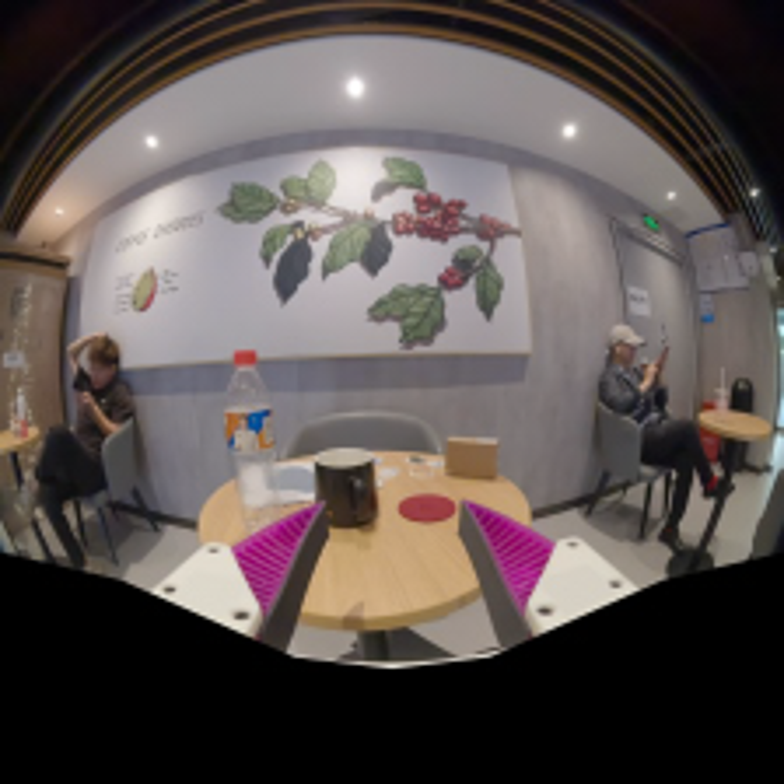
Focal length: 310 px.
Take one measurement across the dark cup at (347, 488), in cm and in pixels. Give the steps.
Physical size ≈ 8.4 cm
Opposite edges: (316, 488), (376, 488)
Size in the image = 376 − 316 = 60 px
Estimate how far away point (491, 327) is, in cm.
153.7
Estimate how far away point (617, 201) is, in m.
1.62
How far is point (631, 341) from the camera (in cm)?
149.5
